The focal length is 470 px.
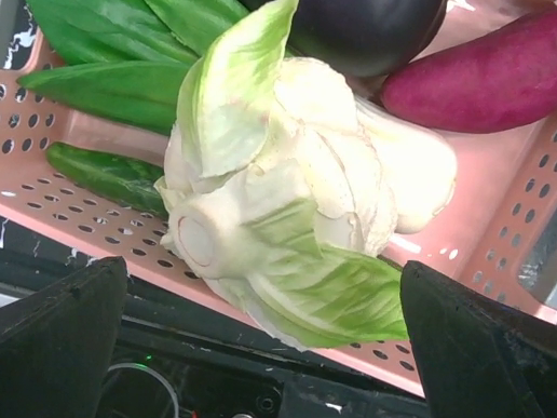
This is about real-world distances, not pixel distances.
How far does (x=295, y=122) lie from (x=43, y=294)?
95mm

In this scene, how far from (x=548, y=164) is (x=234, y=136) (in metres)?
0.180

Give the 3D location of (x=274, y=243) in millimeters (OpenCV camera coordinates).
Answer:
(-1, 12, 163)

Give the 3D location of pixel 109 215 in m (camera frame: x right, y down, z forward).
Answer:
(-0.095, 0.004, 0.260)

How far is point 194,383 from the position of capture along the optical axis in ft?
1.078

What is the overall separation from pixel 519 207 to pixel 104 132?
0.816ft

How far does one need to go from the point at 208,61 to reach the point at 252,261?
0.072 m

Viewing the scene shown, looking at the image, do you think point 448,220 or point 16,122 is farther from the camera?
point 448,220

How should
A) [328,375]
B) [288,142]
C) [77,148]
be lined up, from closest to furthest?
[288,142], [77,148], [328,375]

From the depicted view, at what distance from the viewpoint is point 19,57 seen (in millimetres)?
284

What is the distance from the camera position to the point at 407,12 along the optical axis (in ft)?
0.666

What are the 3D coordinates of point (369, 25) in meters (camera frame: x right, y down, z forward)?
(0.040, -0.080, 0.205)

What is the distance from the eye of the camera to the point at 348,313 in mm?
167

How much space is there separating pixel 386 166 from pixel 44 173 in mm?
196

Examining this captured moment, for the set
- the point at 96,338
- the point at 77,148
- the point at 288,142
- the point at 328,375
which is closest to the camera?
the point at 96,338

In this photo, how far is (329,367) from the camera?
326 millimetres

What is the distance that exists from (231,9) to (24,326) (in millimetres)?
180

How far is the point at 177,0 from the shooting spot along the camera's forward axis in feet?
0.704

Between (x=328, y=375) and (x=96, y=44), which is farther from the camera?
(x=328, y=375)

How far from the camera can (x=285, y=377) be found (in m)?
0.326

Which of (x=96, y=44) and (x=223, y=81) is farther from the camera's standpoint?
(x=96, y=44)

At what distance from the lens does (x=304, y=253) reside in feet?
0.528

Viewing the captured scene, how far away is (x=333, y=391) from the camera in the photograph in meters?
0.325
